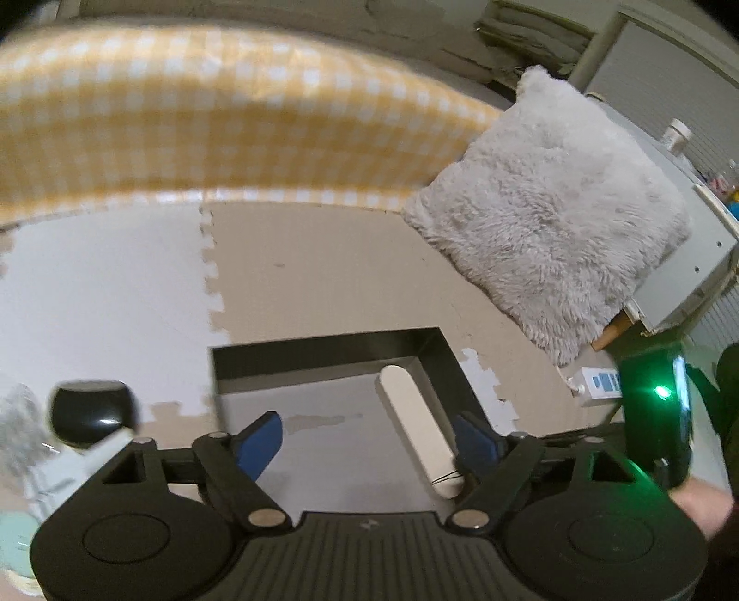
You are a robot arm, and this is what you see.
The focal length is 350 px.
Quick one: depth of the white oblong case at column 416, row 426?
30.2 cm or so.
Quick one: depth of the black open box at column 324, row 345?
26.7 cm or so.
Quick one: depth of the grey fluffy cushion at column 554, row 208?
39.3 cm or so.
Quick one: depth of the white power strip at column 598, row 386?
45.3 cm or so.
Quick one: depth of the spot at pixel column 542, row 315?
45.6 cm or so.
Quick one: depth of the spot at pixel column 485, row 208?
45.2 cm or so.
